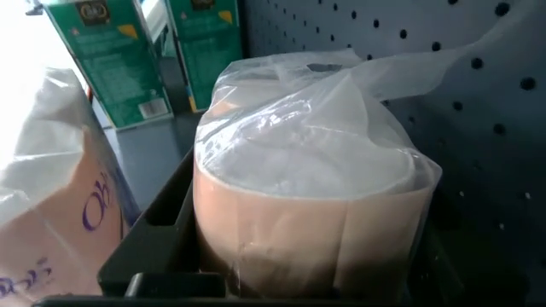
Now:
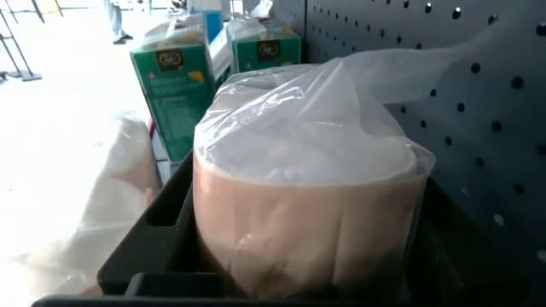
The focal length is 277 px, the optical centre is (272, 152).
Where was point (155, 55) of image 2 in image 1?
[75, 7]
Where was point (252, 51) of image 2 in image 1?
[186, 0]
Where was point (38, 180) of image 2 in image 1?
out of view
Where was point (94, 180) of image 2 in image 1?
[19, 123]
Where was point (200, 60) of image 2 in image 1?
[129, 12]
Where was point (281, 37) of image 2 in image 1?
out of view
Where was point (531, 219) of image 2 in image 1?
[436, 112]
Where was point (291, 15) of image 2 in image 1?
out of view
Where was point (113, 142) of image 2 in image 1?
[37, 89]
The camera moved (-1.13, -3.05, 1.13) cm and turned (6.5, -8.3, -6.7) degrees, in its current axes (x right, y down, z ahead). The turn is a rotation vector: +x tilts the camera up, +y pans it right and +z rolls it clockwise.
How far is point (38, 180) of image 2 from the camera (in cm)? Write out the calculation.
In image 1: out of view, so can't triangulate
Depth by eye ~ 17.5 cm
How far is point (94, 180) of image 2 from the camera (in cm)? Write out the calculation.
In image 1: (19, 123)
Lens distortion: small
Without the rotation = (19, 123) rotated by (-6.5, 8.3, 6.7) degrees = (89, 132)
Disparity in y = 132 - 180 = -48 px
Pixels from centre = 132 - 152 = -20 px
Depth = (focal length * move down - pixels from centre * move ahead) / disparity = (277 * (-3.05) - (-20) * 1.13) / (-48) = (-844.85 - (-22.6)) / (-48) = -822.25 / (-48) = 17.1 cm
